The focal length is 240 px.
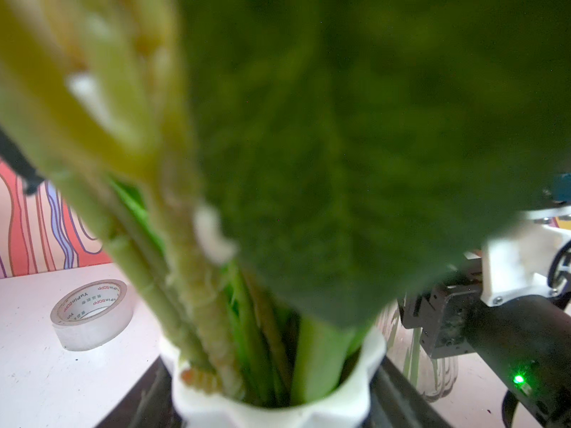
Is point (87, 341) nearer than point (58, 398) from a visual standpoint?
No

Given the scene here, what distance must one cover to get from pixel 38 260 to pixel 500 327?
2.494 feet

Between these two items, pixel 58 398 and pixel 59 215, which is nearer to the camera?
pixel 58 398

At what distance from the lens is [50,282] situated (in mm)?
446

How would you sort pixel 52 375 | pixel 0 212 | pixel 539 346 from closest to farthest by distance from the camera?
pixel 539 346 < pixel 52 375 < pixel 0 212

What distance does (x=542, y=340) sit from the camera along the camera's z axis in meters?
0.153

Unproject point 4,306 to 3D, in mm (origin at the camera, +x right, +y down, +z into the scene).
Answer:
(-494, 152, 386)

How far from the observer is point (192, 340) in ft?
0.212

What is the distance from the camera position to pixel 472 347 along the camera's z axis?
0.619 feet

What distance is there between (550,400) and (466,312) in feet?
0.167

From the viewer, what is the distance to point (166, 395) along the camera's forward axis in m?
0.065

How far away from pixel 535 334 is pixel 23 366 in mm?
535

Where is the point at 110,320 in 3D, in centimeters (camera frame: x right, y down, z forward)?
(-25.8, 14.6, 33.5)

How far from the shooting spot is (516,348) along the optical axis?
16.0 cm

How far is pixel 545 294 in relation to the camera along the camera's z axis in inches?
6.46

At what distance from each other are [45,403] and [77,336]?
0.071 m

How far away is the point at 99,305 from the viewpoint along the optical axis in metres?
0.391

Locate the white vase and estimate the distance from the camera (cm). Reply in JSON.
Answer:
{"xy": [363, 400], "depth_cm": 6.4}
